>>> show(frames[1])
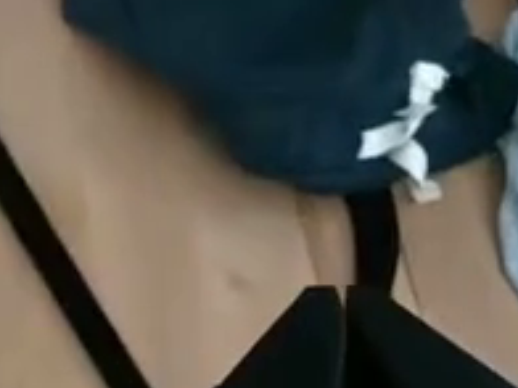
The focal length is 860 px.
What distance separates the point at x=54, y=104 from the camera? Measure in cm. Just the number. 33.4
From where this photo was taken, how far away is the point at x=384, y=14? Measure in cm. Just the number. 34.7
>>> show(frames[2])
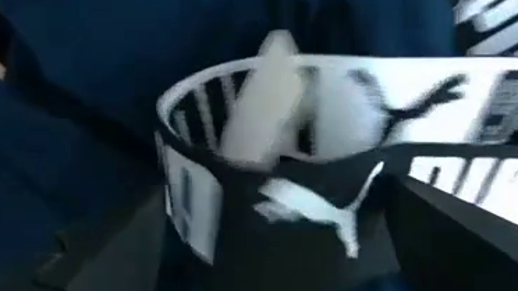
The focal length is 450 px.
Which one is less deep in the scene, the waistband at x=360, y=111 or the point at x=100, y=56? waistband at x=360, y=111
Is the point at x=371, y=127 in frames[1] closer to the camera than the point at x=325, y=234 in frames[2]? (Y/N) N.
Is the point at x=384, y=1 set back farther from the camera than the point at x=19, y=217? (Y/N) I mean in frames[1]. Y.
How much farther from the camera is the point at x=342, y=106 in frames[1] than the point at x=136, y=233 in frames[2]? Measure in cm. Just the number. 24.3
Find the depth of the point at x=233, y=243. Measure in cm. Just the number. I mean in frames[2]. 10.4
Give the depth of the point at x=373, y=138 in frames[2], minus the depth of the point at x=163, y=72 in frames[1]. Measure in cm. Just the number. -21.3
